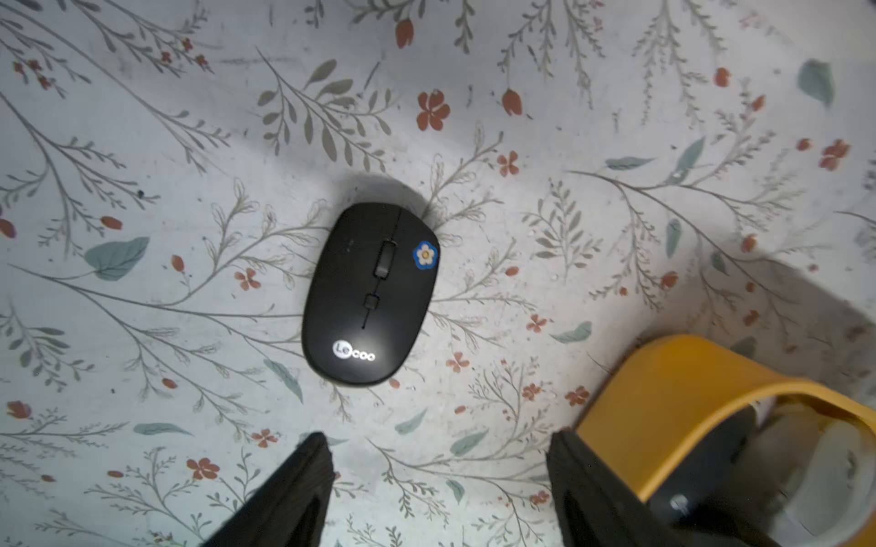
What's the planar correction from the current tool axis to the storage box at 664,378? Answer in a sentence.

The alignment correction needed for the storage box at 664,378 in the gripper frame is 128 mm to the right and 39 mm down.

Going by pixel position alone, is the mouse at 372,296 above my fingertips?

Yes.

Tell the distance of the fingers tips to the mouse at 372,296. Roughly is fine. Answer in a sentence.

Measured from the fingertips, the mouse at 372,296 is 69 mm away.

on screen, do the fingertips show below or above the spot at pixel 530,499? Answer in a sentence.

In the image, the fingertips are above the spot at pixel 530,499.

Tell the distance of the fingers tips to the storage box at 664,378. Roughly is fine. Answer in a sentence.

Measured from the fingertips, the storage box at 664,378 is 149 mm away.

